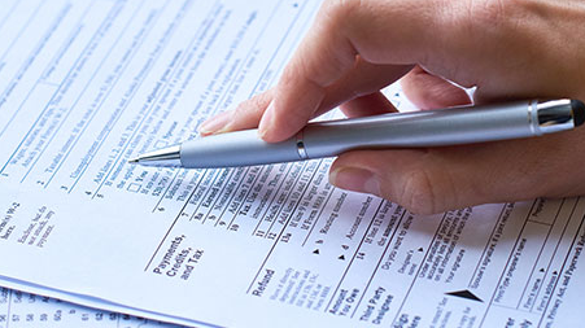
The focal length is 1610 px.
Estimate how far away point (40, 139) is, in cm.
48.8
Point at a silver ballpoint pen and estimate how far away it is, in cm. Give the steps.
Location: (374, 134)
Opposite edges: (129, 161), (584, 110)
Apparent span = √((584 − 129)² + (161 − 110)²) = 458 px
Real span ≈ 12.9 cm
Distance = focal length × real span / apparent span = 1610 × 12.9 / 458 = 45.3 cm
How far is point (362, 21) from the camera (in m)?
0.441
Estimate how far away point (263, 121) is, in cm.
45.8
